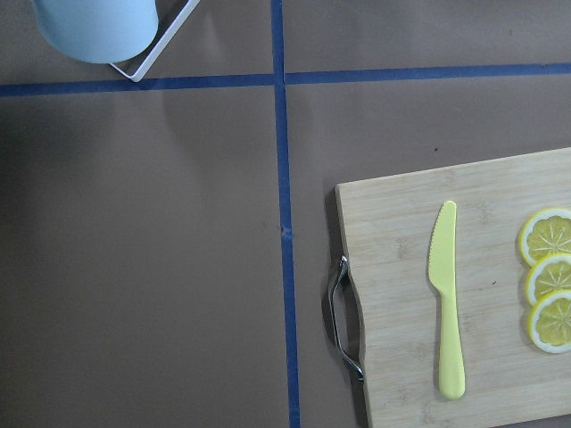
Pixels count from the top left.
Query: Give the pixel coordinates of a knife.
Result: (450,334)
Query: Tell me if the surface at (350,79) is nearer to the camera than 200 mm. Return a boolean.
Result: False
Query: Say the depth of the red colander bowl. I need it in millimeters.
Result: I don't see the red colander bowl anywhere in the frame.
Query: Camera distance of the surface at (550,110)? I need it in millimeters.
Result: ~371 mm
